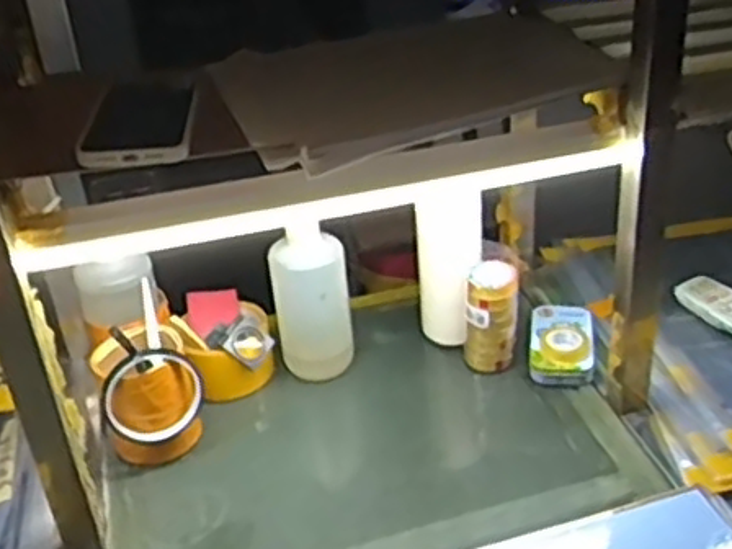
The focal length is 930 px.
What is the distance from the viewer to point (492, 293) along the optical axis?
908 mm

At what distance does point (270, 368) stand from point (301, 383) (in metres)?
0.04

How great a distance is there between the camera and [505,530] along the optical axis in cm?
77.9

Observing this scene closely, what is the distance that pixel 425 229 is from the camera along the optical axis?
966mm

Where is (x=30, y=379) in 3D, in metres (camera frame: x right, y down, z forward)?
(-0.241, 0.076, 0.678)

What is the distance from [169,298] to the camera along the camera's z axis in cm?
95.9

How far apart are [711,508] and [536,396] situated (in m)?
0.21

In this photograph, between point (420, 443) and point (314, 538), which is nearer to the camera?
point (314, 538)

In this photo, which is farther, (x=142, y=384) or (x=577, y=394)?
(x=577, y=394)

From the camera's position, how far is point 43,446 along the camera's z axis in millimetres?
711

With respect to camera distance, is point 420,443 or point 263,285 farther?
point 263,285

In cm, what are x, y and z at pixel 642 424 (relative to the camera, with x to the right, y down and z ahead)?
(26.6, 14.3, 88.7)

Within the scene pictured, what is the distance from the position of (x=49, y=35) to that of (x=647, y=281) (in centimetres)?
110.8

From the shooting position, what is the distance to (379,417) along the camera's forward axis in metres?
0.92

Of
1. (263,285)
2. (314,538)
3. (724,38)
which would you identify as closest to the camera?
(314,538)

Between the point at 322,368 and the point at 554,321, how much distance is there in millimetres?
251

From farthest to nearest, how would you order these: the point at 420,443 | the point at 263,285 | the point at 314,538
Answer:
the point at 263,285 > the point at 420,443 > the point at 314,538

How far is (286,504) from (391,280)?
0.31 meters

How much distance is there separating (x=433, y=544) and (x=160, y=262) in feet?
1.34

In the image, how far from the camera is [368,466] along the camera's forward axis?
86.2 centimetres

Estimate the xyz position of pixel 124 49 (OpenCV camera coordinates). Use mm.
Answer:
(-415, -387, 1621)

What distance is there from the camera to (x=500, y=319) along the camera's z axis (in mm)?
923

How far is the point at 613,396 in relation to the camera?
910 millimetres
